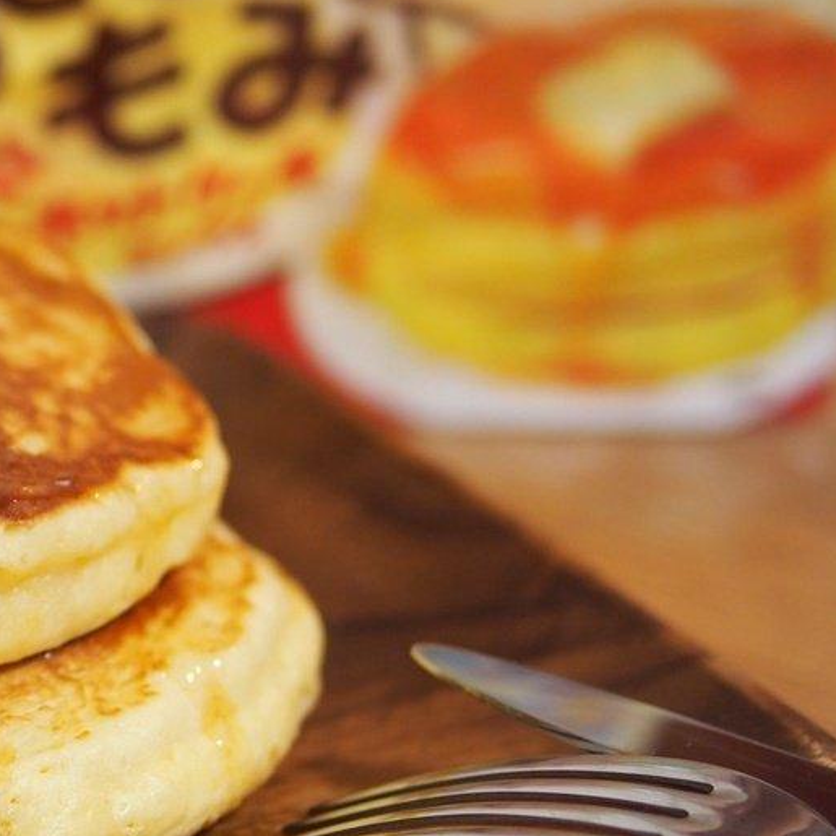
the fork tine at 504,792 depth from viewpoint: 13 in
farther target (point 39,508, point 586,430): point 586,430
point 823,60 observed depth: 19 in
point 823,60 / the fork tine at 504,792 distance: 9 in
